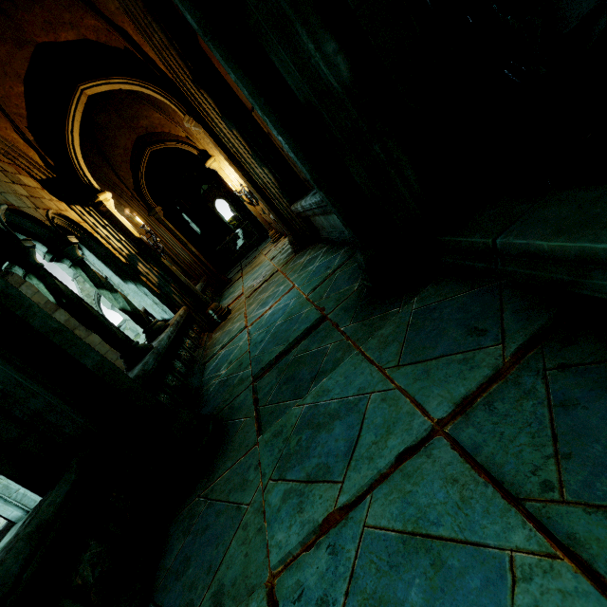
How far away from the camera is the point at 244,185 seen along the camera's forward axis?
9531 millimetres

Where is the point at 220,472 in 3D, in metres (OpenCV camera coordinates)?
(-0.62, 1.26, 2.25)

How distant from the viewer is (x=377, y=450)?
1440 mm

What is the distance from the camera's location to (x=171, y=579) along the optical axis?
1772mm

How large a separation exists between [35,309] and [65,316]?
9049mm

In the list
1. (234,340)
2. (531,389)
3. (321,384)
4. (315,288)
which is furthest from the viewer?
(234,340)

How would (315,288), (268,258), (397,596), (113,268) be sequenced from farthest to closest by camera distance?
(268,258), (113,268), (315,288), (397,596)

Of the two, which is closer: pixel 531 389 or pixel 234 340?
pixel 531 389

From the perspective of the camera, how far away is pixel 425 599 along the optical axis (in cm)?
95

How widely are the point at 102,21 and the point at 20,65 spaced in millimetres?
1478

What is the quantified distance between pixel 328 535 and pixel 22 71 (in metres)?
7.38

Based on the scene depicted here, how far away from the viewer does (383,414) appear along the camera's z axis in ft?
5.16

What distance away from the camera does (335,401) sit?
1.92 metres

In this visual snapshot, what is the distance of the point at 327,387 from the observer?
2082 millimetres

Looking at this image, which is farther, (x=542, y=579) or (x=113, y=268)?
(x=113, y=268)

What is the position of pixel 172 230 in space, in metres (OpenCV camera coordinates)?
(-4.17, -2.30, 9.62)

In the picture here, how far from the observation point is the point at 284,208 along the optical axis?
6.07 meters

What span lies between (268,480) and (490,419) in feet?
4.08

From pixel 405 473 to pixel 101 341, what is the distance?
11.1 metres

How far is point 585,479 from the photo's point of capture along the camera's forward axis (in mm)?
936

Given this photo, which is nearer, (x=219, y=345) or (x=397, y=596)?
(x=397, y=596)

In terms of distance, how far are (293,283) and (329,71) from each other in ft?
10.7

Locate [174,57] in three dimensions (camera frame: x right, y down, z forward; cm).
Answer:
(-211, -401, 495)
